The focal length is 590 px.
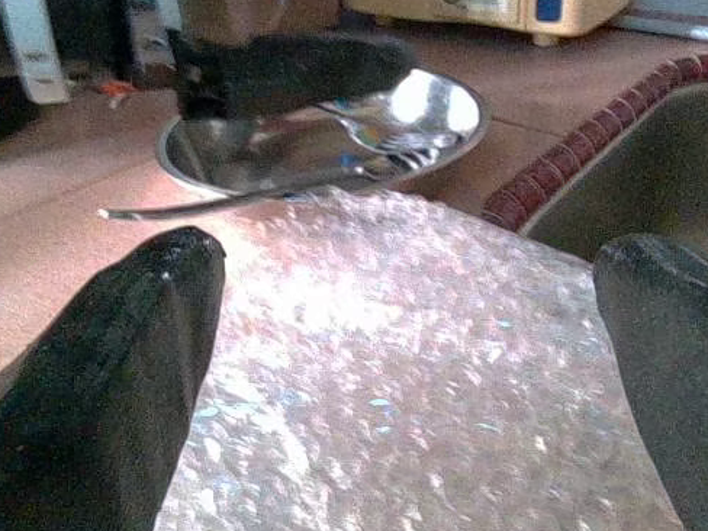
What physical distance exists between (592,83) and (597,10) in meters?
0.06

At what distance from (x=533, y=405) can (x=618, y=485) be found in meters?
0.03

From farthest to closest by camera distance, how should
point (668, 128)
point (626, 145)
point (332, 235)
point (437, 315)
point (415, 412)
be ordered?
1. point (668, 128)
2. point (626, 145)
3. point (332, 235)
4. point (437, 315)
5. point (415, 412)

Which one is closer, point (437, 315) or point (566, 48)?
point (437, 315)

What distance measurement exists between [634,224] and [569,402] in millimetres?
297

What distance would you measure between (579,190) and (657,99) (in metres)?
0.12

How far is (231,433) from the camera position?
0.492 feet

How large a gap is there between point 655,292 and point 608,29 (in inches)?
17.39

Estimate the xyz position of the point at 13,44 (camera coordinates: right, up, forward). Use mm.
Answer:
(-93, 61, 158)

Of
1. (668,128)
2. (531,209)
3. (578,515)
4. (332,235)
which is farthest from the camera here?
(668,128)

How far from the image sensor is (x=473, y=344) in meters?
0.16

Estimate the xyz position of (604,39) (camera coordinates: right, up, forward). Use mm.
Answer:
(193, 173, 429)

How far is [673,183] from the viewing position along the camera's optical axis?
40.7 centimetres

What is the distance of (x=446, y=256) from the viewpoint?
7.23 inches

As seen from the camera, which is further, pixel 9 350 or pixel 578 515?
pixel 9 350

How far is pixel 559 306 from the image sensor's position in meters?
0.16

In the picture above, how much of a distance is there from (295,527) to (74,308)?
81 mm

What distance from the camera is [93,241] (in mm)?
273

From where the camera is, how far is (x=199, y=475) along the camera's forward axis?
0.468 feet

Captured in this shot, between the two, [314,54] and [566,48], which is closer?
[314,54]

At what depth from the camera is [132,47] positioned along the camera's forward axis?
0.553 ft

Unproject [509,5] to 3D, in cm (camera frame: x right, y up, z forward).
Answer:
(11.0, 18.4, 39.5)

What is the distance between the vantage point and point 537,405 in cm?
13.9
